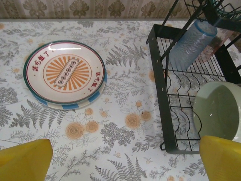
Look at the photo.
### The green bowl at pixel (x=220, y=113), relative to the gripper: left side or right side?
Right.

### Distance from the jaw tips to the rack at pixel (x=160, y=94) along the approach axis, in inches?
Around 11.3 inches forward.

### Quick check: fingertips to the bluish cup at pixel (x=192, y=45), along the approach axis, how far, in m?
The bluish cup at pixel (x=192, y=45) is 0.352 metres ahead.

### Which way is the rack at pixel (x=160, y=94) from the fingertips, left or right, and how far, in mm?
102 millimetres right, roughly.

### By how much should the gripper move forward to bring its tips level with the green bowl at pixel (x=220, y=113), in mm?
238 millimetres.

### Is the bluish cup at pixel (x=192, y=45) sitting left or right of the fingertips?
Easy: right.

